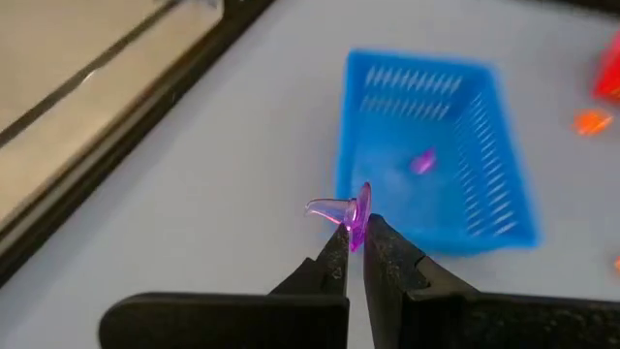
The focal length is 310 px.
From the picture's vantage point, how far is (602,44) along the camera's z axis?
34.9 cm

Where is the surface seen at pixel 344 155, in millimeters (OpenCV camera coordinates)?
(19, -13, 189)

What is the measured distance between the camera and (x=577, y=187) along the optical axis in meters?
0.246

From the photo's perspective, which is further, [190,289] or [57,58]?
[57,58]

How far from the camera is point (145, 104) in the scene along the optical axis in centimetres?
26.1

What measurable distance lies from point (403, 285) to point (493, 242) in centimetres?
12.6

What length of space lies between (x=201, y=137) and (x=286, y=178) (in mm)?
82

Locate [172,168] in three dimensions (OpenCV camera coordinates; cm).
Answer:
(-10.9, -0.7, 24.3)

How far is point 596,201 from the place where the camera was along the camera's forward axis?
0.240 meters

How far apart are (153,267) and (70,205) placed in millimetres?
80

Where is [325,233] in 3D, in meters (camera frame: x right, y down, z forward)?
(0.009, 0.039, 0.219)

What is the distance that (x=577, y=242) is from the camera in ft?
0.723

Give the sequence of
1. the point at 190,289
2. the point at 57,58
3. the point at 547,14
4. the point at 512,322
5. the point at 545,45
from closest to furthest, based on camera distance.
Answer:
the point at 512,322 → the point at 190,289 → the point at 545,45 → the point at 547,14 → the point at 57,58

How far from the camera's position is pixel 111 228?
8.46 inches

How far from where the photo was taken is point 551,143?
270mm

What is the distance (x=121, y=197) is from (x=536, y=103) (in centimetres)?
36.9

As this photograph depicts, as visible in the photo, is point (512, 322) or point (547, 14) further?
point (547, 14)

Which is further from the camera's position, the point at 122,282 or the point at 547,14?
the point at 547,14

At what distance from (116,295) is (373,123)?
22.6 centimetres

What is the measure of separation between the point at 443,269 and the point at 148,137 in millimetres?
258

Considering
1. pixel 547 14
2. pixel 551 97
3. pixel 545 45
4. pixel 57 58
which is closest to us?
pixel 551 97

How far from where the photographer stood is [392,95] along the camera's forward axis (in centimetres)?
26.4

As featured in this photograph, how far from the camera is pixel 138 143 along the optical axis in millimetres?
254
